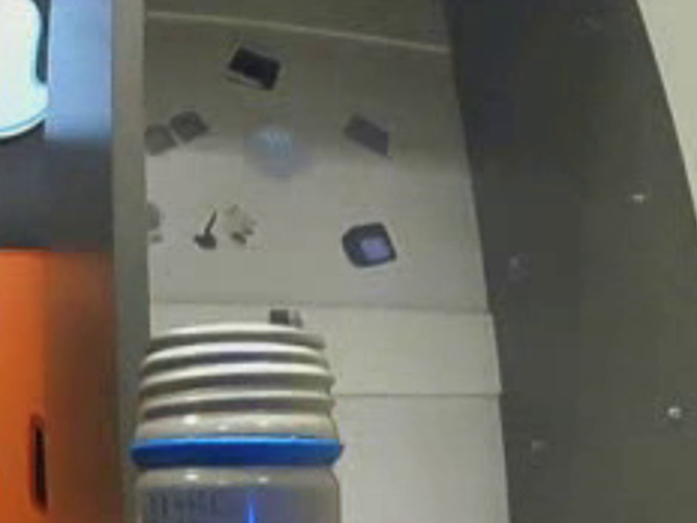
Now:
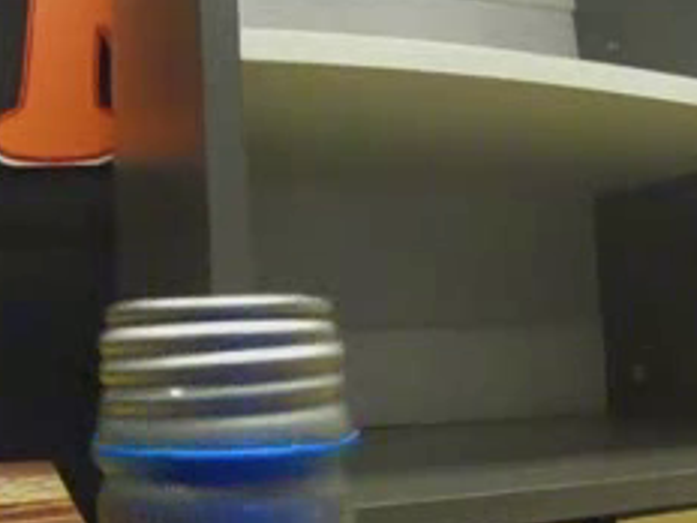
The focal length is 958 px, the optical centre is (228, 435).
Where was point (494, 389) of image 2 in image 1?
out of view
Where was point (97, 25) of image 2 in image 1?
[31, 414]
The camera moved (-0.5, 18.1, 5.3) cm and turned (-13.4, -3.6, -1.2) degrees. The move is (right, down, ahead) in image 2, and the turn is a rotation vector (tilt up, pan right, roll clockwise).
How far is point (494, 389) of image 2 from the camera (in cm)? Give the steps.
Same point in image 1: out of view, so can't triangulate
Depth by eye ≈ 67.5 cm
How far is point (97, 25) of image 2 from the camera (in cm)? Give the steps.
Same point in image 1: (31, 414)
Lens distortion: too large to triangulate
Depth by eye ≈ 75.6 cm
